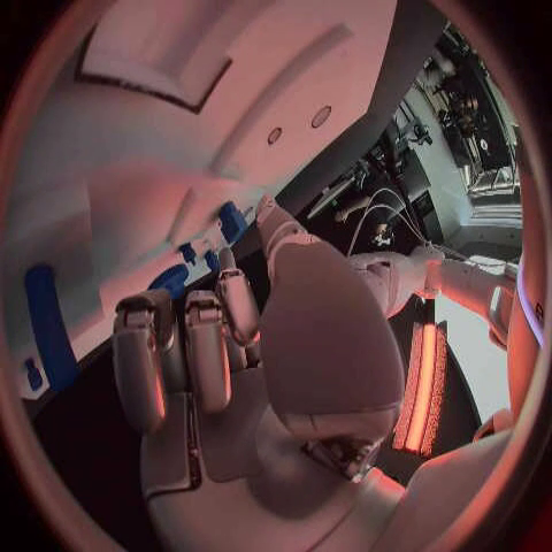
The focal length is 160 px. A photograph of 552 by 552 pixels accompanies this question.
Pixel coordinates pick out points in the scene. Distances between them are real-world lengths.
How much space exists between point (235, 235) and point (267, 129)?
2.89 inches

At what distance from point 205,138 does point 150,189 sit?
0.122 ft

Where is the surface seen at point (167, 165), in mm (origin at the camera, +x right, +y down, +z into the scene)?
(-54, -46, 62)

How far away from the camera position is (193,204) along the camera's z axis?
3.98 inches

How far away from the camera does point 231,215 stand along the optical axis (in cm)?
13.1

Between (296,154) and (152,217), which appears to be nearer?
(152,217)

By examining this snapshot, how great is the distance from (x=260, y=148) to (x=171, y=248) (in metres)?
0.113

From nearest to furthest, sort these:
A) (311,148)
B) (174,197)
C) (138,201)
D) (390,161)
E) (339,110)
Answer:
(138,201) → (174,197) → (339,110) → (311,148) → (390,161)

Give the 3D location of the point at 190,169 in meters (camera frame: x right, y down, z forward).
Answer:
(-0.049, -0.052, 0.078)

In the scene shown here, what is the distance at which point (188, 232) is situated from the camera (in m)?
0.125

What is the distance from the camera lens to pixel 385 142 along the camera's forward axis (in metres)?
0.371

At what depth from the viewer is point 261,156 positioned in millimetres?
111

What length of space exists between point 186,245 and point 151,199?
8.7 centimetres

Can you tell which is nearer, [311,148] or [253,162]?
[253,162]

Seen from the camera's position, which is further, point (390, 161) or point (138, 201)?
point (390, 161)

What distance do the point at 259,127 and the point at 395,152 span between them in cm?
58.3

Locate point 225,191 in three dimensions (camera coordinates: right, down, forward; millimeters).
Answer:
(-39, -58, 122)

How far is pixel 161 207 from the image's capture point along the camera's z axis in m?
0.083

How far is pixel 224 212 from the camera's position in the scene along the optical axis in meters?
0.135

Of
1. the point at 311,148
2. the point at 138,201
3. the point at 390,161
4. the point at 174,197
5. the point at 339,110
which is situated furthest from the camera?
the point at 390,161

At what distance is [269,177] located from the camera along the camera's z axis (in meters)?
0.159

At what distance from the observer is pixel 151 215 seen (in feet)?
0.260

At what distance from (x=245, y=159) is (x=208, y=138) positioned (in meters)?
0.036
